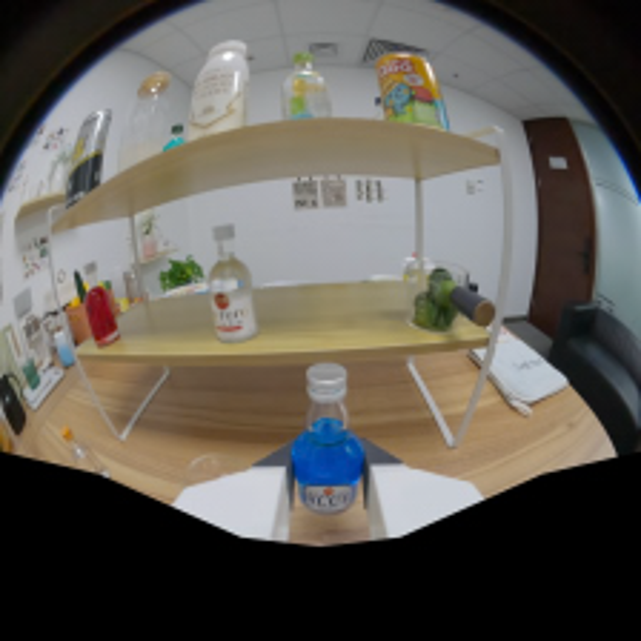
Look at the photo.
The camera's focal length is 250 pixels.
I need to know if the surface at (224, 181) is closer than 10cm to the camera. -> No
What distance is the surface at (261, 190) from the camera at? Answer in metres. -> About 1.738m
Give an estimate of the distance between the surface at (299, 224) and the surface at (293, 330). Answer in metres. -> About 1.814m
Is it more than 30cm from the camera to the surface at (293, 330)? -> No
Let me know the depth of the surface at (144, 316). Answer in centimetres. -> About 29.2cm
